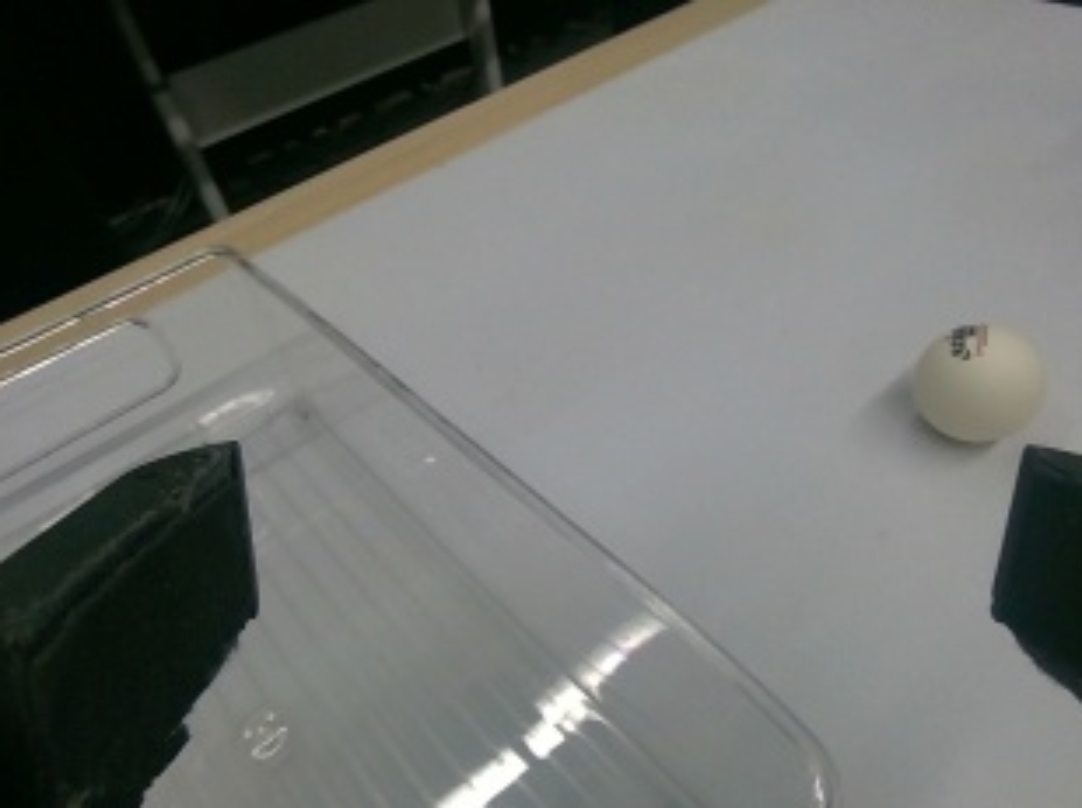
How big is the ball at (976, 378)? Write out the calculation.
Physical size ≈ 3.9 cm
Edges: (952, 329), (1005, 436)
Size in pixels = √((1005 − 952)² + (436 − 329)²) = 119 px
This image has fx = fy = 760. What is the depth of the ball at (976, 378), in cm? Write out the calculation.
Depth = focal length × physical size / size in pixels = 760 × 3.9 / 119 = 24.9 cm
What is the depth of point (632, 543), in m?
0.26
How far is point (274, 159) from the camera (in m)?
1.90
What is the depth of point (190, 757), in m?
0.23
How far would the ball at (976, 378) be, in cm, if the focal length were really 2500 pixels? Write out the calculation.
Depth = focal length × physical size / size in pixels = 2500 × 3.9 / 119 = 81.9 cm
